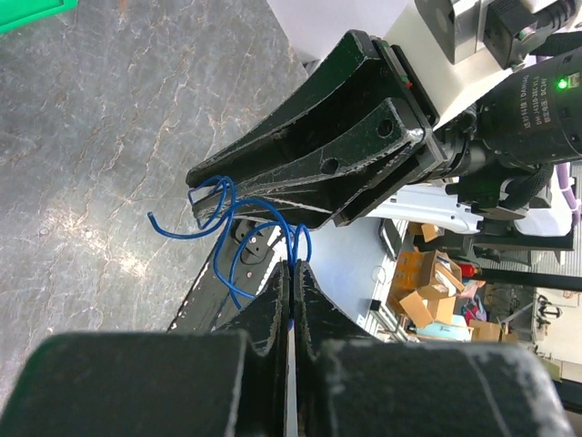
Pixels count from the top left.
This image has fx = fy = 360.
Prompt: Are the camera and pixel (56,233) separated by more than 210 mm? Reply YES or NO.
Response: YES

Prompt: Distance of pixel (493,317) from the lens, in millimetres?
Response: 4286 mm

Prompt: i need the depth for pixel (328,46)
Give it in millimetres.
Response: 677 mm

